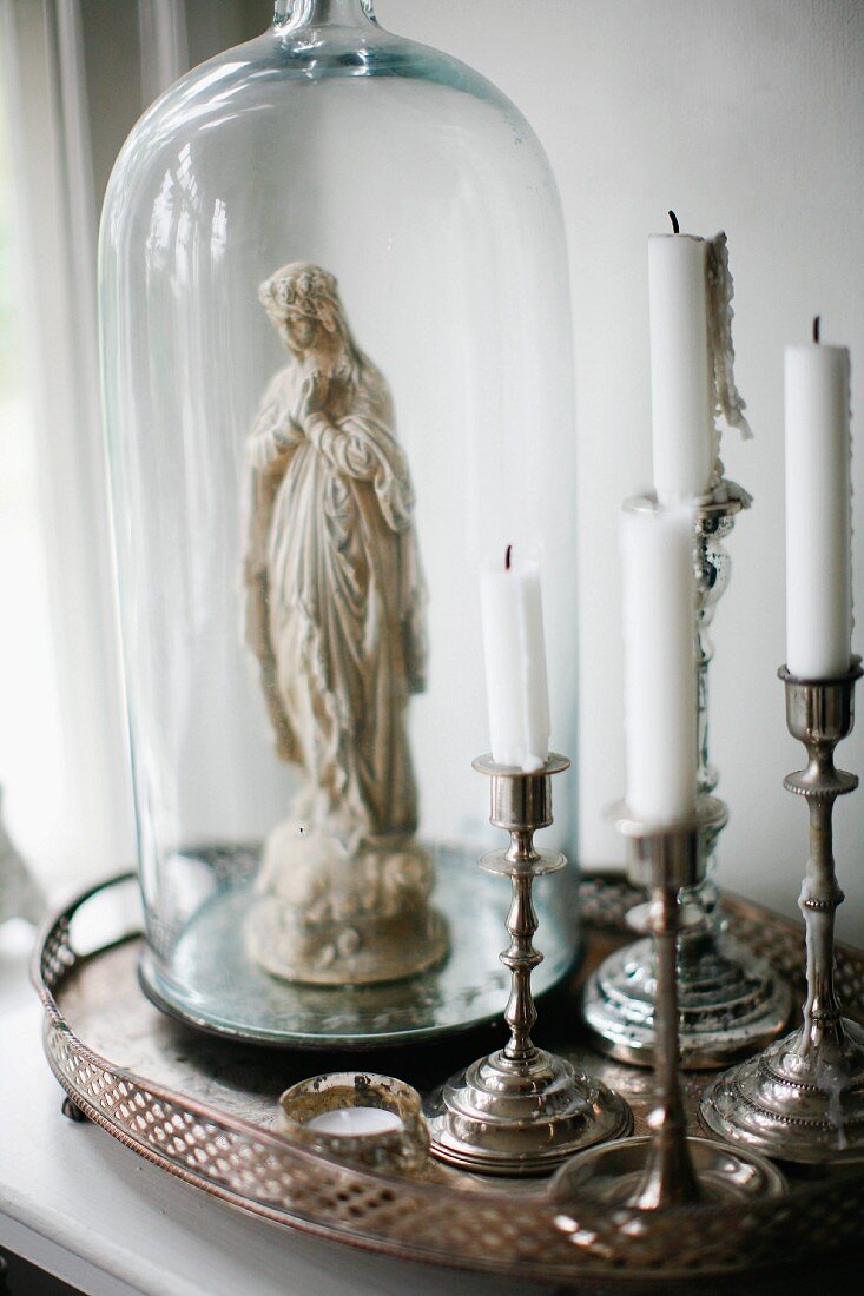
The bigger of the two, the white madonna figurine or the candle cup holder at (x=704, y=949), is the white madonna figurine.
